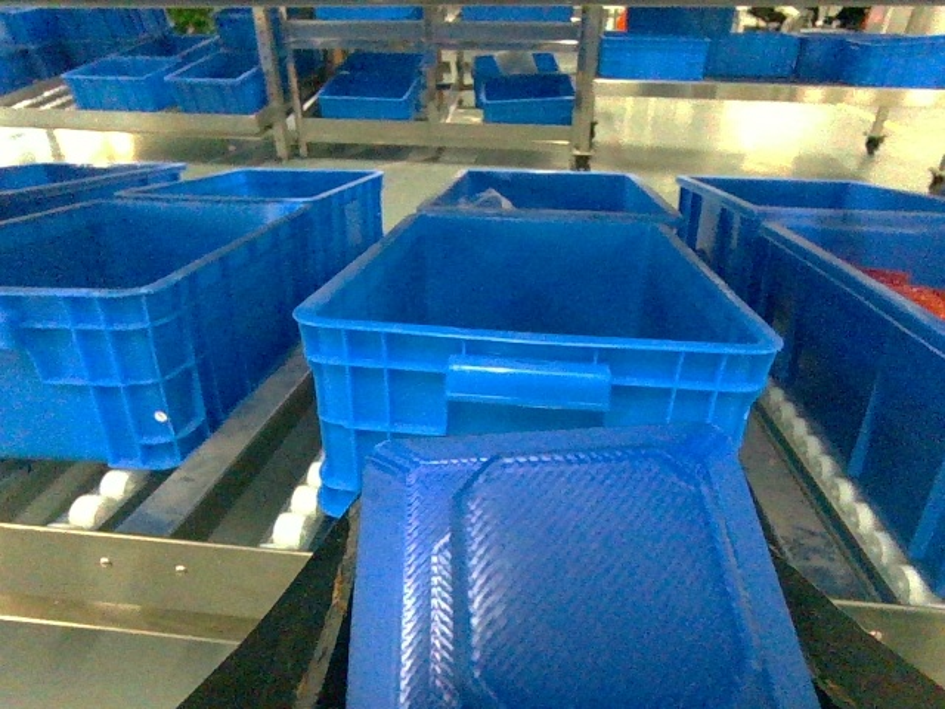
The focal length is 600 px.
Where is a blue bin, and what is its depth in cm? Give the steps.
Pixel: (542, 569)
Edges: (358, 567), (772, 567)
Size in pixels = 772 − 358 = 414 px
True size ≈ 4.5 cm
Distance from the camera = focal length × true size / size in pixels = 600 × 4.5 / 414 = 6.5 cm
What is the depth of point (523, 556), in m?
0.064
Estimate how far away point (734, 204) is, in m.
0.827
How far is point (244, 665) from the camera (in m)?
0.063
